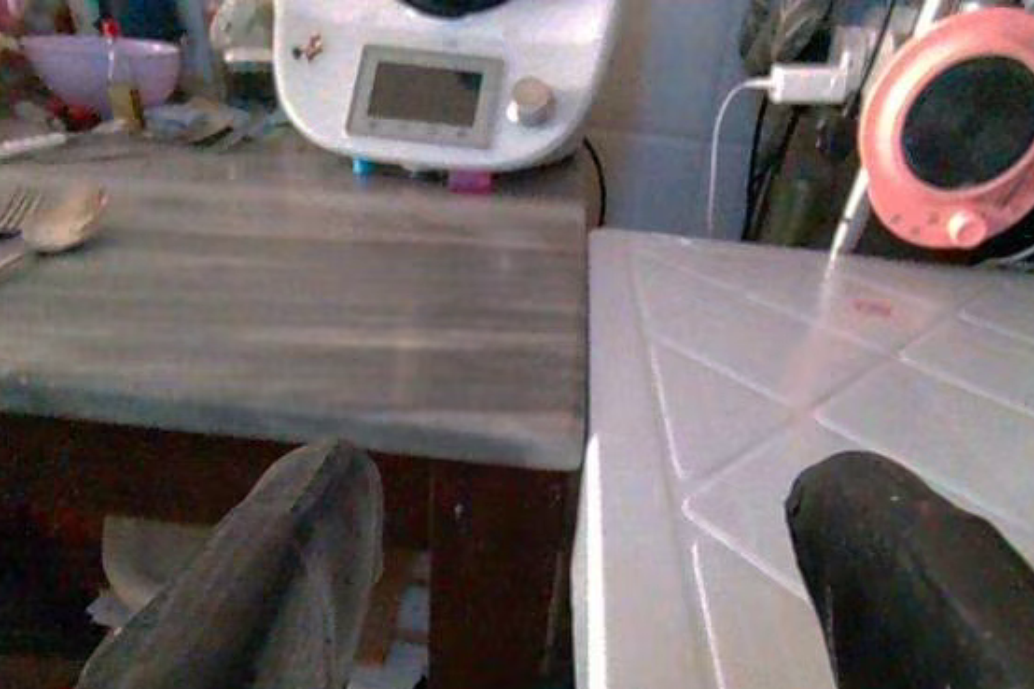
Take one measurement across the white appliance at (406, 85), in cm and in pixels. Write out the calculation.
Actual span: about 25.9 cm
Edge pixels: (277, 85), (598, 85)
Apparent span = 598 - 277 = 321 px
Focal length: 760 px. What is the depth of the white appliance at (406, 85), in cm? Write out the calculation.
Distance from the camera = focal length * actual span / apparent span = 760 * 25.9 / 321 = 61.3 cm
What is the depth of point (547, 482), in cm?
30.9
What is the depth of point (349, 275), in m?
0.42
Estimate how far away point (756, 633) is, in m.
0.21
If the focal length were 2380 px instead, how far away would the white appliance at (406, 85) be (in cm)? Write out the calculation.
Distance from the camera = focal length * actual span / apparent span = 2380 * 25.9 / 321 = 192.0 cm
